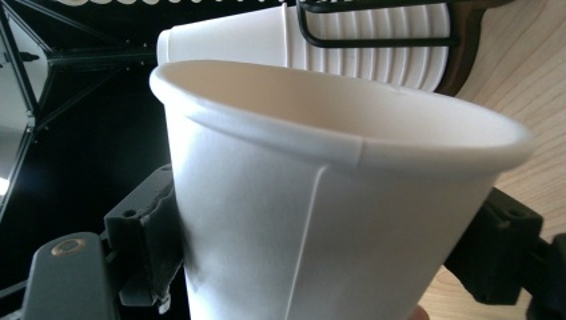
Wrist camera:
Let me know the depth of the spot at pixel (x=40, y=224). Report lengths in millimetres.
1387 millimetres.
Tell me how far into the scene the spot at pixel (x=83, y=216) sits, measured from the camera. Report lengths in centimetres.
144.6 centimetres.
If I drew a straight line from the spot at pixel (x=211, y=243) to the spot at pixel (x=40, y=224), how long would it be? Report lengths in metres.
1.779 metres.
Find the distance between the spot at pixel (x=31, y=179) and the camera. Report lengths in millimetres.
1393 millimetres.
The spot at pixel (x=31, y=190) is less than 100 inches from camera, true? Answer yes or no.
Yes.
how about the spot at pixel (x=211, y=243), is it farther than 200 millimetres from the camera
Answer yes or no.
No.
